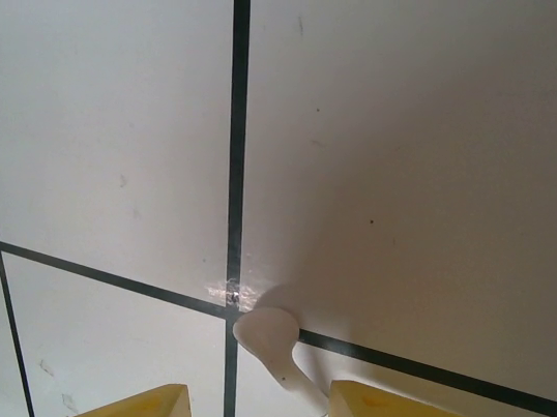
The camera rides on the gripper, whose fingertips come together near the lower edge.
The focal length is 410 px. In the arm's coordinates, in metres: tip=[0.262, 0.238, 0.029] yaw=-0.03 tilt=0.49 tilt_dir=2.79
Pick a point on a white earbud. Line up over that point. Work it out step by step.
White earbud: pixel (267, 332)
Where the gripper would land: (271, 387)
Error right in the picture ≈ -0.003 m
Error up in the picture ≈ 0.012 m
Picture right, in the arm's axes = (cos(yaw), sin(yaw)) = (cos(-0.03), sin(-0.03)) = (1.000, -0.030)
Picture up, in the arm's axes = (-sin(yaw), cos(yaw)) = (0.030, 1.000)
Move = error right × picture right + error up × picture up = -0.003 × (1.000, -0.030) + 0.012 × (0.030, 1.000) = (-0.003, 0.012) m
Goal = tip + move = (0.262, 0.238) + (-0.003, 0.012) = (0.259, 0.250) m
Length of the move = √((-0.003)² + 0.012²) = 0.012 m
Lined up to begin with (within 0.02 m)? 0.012 < 0.02, so yes
